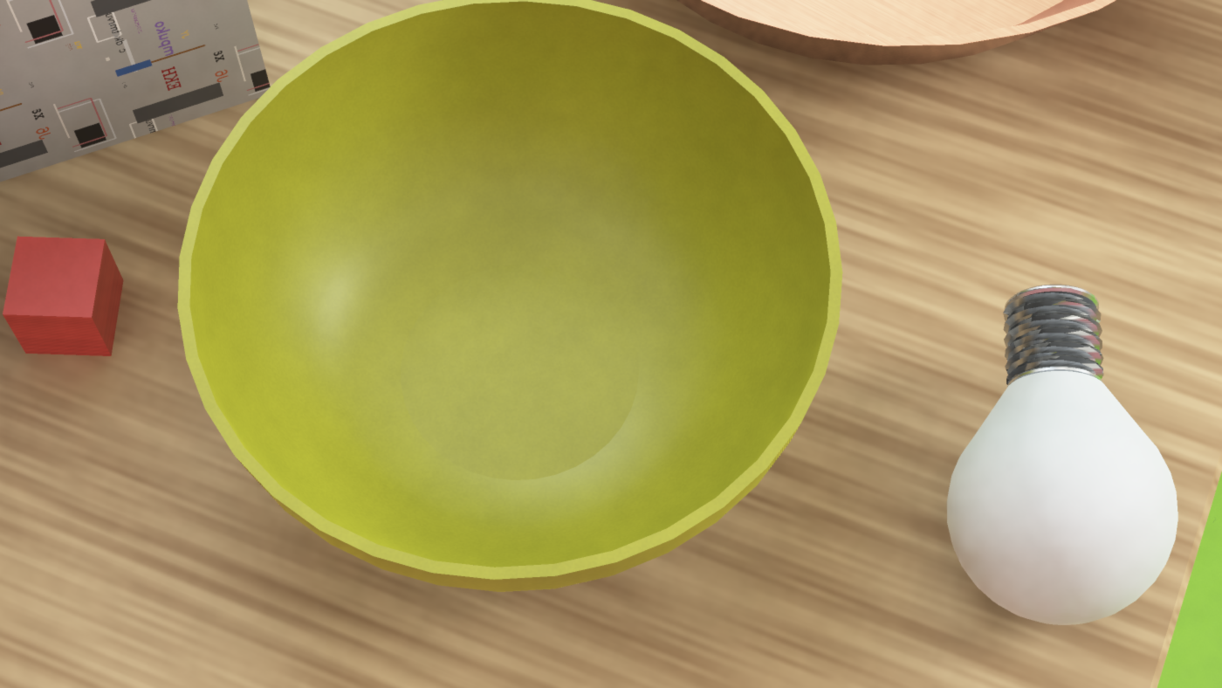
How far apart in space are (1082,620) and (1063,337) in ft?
0.24

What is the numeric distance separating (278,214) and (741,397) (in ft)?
0.44

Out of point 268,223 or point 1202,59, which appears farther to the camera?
point 1202,59

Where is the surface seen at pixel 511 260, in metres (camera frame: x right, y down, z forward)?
(-0.028, -0.024, 0.574)

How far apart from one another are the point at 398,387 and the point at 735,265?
99mm

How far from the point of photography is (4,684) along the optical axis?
52.3cm

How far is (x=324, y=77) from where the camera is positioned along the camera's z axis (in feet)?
1.76

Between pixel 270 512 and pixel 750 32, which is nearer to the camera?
pixel 270 512

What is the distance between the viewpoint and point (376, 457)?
543 millimetres

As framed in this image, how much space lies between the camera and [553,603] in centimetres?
53.3

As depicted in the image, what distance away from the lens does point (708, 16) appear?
60.0cm

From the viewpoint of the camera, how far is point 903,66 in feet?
2.00

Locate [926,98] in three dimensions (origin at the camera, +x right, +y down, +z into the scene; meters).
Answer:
(0.095, -0.074, 0.604)

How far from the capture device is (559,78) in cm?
56.0

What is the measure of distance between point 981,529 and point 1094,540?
0.03 m

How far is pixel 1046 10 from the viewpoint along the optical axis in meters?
0.61

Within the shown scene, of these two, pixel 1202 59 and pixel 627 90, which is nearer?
pixel 627 90
